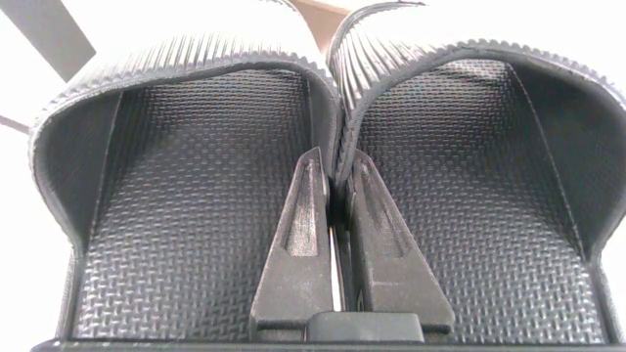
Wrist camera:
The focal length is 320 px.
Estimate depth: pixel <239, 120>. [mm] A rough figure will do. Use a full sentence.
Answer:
The distance between the lens and pixel <239, 120> is 157 millimeters.
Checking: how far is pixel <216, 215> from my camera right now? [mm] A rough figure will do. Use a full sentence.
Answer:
The depth at pixel <216, 215> is 141 millimeters.
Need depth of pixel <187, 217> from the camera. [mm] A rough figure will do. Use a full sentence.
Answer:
Along the camera's viewing axis, pixel <187, 217> is 140 millimeters out.
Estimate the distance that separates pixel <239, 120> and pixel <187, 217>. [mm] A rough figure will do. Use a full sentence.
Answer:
Pixel <239, 120> and pixel <187, 217> sit about 52 millimeters from each other.
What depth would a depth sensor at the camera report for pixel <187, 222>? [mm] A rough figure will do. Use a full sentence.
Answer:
Pixel <187, 222> lies at roughly 139 millimeters from the camera.
